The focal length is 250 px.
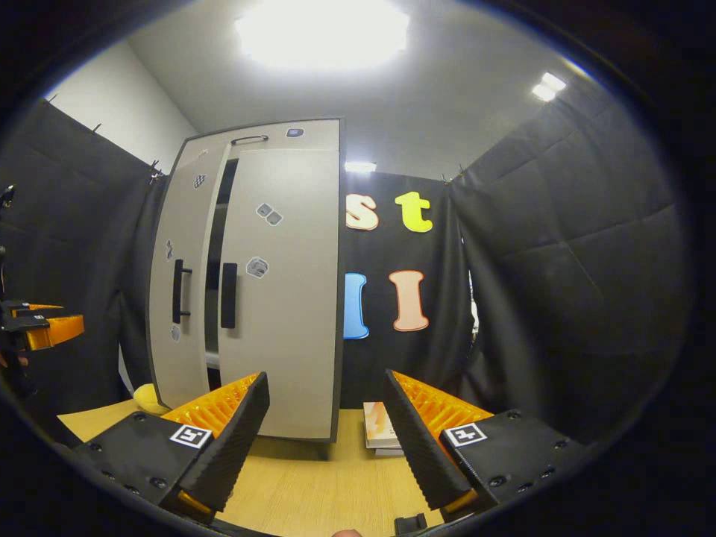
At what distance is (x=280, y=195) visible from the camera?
1.457 ft

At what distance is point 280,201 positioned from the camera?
442 millimetres

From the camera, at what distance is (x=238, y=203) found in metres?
0.422

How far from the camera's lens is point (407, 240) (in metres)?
1.104

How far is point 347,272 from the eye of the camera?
979mm

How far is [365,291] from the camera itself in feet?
3.183

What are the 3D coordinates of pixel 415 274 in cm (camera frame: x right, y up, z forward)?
(25.9, -2.8, 105.1)

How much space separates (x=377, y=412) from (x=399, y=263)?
693mm

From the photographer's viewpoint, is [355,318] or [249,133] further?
[355,318]

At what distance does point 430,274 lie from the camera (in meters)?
1.071

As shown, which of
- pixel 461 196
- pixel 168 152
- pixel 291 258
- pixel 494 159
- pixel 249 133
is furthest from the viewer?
pixel 168 152

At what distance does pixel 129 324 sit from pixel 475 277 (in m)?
1.738

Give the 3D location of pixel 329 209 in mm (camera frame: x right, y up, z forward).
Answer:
(-56, 137, 465)

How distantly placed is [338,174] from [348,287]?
511 millimetres

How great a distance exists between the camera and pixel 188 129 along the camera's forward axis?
5.069 ft

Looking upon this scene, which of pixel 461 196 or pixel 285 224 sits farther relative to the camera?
pixel 461 196

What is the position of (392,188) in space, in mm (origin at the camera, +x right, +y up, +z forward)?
(193, 478, 1181)

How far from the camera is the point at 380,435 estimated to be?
1.591ft

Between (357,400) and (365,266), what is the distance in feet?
2.150

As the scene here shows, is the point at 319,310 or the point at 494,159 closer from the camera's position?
the point at 319,310

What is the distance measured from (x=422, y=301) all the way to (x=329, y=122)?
862mm

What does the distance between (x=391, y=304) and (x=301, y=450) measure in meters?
0.716

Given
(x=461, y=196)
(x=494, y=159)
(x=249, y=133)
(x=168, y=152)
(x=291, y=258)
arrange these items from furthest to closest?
(x=168, y=152)
(x=461, y=196)
(x=494, y=159)
(x=249, y=133)
(x=291, y=258)
